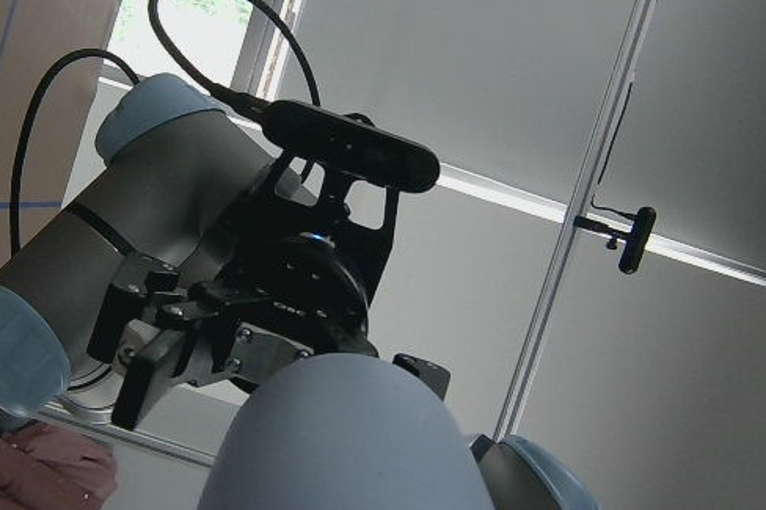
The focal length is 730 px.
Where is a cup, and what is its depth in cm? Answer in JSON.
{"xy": [338, 485], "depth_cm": 12.5}
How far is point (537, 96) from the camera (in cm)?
228.7
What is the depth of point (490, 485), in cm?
66.1
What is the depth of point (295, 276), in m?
0.348
